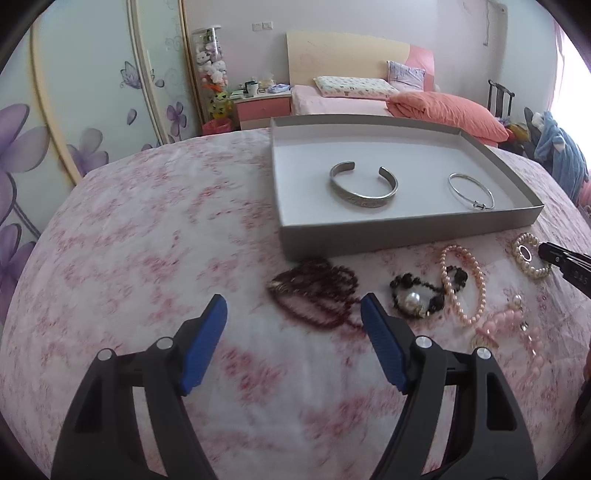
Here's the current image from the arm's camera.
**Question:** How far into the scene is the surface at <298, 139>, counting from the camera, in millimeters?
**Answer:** Approx. 279 mm.

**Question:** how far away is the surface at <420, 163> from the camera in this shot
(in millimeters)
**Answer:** Approx. 242 mm.

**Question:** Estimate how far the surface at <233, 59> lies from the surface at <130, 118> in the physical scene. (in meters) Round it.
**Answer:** Approx. 1.20 m.

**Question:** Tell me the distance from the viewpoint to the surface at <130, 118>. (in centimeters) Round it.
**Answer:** Approx. 85 cm.

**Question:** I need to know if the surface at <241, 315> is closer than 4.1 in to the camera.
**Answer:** No.

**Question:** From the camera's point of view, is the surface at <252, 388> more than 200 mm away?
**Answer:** No.

